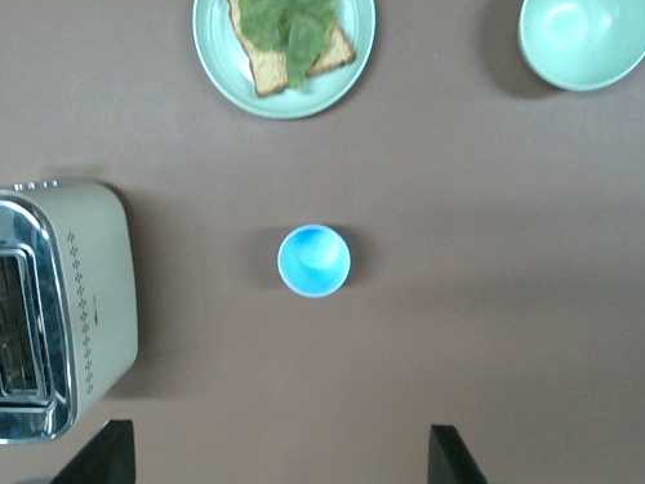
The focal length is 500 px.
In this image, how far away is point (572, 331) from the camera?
620 millimetres

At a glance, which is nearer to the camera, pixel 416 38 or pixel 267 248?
pixel 416 38

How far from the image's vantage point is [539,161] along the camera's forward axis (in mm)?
585

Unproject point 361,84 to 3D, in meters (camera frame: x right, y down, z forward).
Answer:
(0.045, -0.179, 0.579)

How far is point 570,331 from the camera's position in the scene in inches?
24.40

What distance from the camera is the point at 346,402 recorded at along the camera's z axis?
650mm

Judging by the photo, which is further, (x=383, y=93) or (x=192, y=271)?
(x=192, y=271)

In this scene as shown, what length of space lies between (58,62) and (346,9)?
340 mm

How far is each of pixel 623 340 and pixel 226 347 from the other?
500mm

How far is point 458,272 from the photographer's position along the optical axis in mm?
613

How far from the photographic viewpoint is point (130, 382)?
0.657 m

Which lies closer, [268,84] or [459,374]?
[268,84]

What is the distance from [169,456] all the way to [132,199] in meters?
0.355

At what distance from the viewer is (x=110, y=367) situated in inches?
21.51

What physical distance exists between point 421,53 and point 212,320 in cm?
40.7

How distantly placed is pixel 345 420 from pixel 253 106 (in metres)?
0.413

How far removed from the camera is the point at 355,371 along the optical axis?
641mm

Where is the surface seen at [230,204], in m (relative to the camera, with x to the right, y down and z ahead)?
(-0.112, -0.045, 0.610)

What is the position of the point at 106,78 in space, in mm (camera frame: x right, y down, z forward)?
(-254, -192, 588)

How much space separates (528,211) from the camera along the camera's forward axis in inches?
23.46

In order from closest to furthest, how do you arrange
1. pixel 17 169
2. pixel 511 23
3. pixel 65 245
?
pixel 65 245, pixel 511 23, pixel 17 169

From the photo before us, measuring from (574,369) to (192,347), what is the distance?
0.489 meters

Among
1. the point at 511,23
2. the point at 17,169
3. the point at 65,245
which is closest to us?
the point at 65,245
